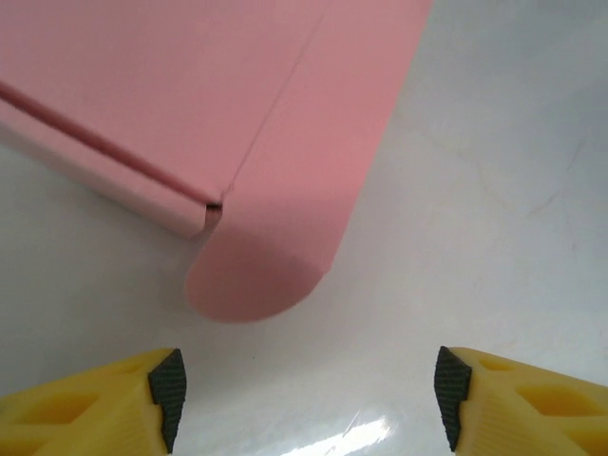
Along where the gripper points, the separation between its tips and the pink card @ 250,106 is 5.1 centimeters.
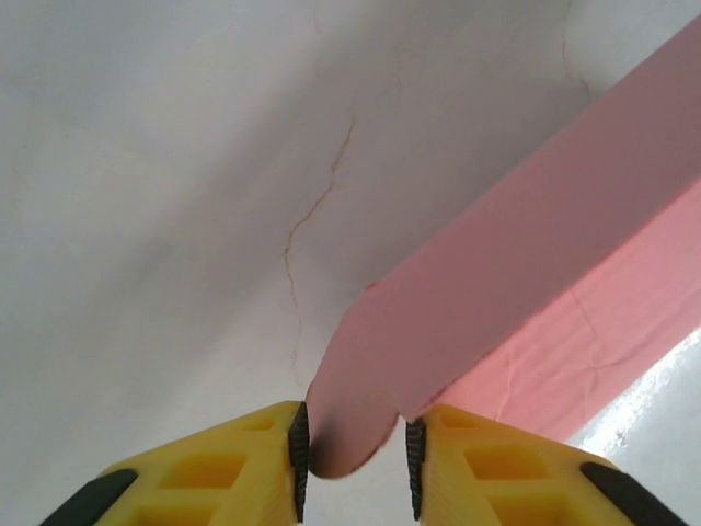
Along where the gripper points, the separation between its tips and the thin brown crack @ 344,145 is 13.8 centimeters.
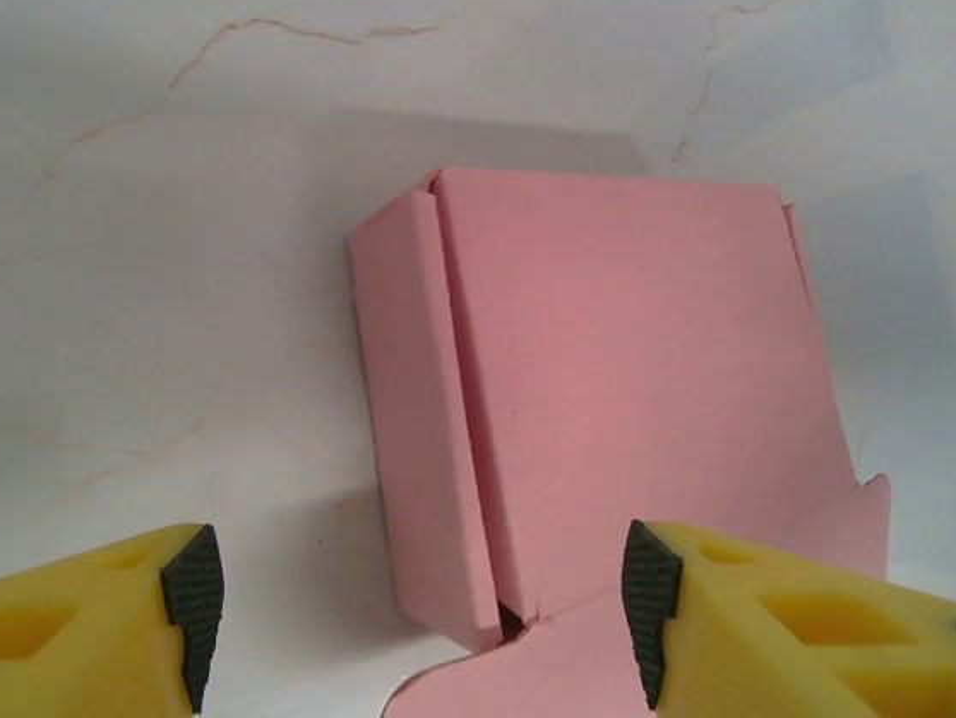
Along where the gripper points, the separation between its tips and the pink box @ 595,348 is 7.6 centimeters.
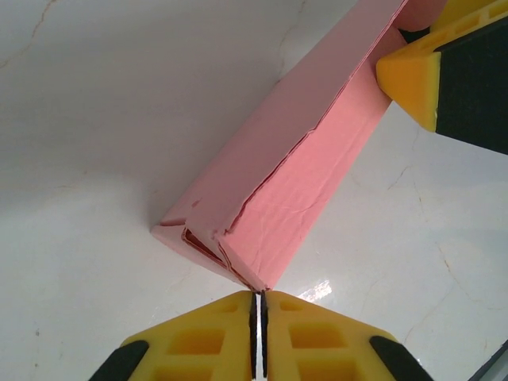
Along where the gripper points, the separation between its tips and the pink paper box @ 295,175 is 2.7 centimeters.
